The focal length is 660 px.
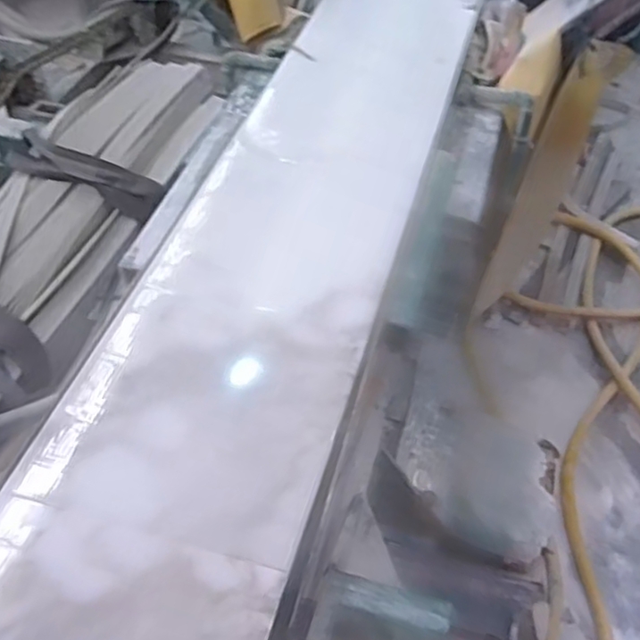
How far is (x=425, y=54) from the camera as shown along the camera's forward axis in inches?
48.67

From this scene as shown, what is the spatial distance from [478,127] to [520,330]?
75.3 centimetres

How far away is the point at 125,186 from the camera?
116.6cm

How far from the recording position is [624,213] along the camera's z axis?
205.4 centimetres

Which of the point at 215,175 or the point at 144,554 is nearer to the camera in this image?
the point at 144,554

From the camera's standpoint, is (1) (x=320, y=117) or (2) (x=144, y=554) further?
(1) (x=320, y=117)

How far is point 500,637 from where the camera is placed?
1.038 m

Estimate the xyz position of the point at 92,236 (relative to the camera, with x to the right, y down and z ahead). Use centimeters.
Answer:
(-37.0, -13.0, 113.3)

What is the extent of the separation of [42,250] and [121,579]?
0.688m

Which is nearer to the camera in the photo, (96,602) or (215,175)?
(96,602)

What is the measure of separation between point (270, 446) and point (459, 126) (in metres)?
0.756

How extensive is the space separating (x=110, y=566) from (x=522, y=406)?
1.284m

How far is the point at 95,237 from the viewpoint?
113.3 centimetres

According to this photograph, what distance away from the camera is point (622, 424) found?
1595 mm

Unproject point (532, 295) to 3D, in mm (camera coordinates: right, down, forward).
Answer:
(610, -62, 1870)

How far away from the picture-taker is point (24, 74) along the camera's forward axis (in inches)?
65.65

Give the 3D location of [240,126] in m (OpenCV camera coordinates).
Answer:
(-0.123, -0.303, 1.110)

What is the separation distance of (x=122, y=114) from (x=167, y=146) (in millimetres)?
122

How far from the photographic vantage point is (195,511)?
628mm

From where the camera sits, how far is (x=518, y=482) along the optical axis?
108.4 centimetres

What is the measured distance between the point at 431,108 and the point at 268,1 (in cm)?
51.2
